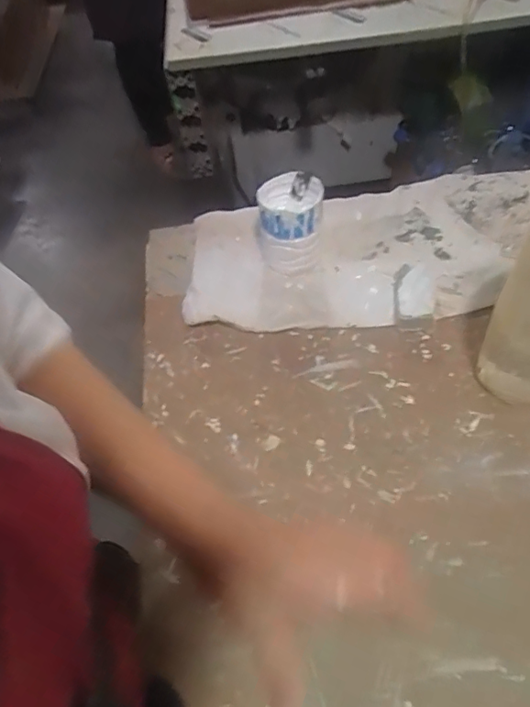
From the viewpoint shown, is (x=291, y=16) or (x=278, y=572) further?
(x=291, y=16)

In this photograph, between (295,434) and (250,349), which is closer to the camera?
(295,434)

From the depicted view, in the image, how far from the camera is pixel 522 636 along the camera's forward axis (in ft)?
1.135

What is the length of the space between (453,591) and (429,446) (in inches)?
4.50

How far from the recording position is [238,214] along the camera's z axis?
2.170 feet

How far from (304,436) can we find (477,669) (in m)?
0.205

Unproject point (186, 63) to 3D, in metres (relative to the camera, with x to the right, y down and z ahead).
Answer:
(-0.159, -0.590, 1.085)

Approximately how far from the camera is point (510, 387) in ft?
1.484

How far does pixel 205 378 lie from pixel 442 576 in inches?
10.45

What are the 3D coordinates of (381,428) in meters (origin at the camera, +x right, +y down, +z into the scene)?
(0.101, 0.065, 0.452)

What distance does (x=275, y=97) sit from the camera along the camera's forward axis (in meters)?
1.575

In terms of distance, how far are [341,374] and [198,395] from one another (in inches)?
5.30

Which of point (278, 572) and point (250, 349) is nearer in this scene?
point (278, 572)

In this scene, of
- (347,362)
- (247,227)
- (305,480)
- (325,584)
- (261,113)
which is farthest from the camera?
(261,113)

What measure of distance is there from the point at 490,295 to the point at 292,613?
0.363 meters

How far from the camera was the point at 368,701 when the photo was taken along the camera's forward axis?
0.334 m

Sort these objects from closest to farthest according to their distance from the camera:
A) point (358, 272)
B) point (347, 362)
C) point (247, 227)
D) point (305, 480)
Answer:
point (305, 480)
point (347, 362)
point (358, 272)
point (247, 227)

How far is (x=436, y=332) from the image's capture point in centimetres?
50.4

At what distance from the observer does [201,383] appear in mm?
505

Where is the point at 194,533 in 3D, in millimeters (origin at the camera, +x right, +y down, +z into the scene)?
(-43, 110, 326)

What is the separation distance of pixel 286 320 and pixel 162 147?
246.6 centimetres

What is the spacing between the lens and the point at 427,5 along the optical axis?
3.724 ft

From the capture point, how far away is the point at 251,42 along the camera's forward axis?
1.100 meters
